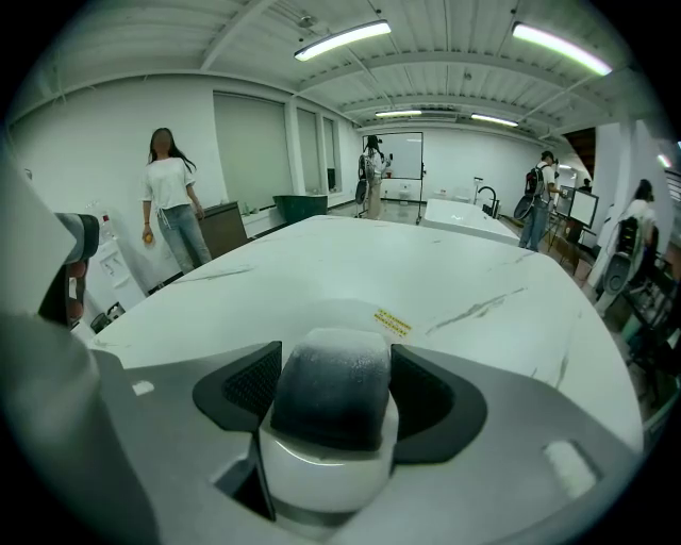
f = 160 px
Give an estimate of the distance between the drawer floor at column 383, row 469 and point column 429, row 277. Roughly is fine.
Can't see any drawer floor.
Could you tell me how far apart point column 414, row 136 and the small yellow sticker at column 393, row 320 really are? Roughly is fine.
3.5 metres.
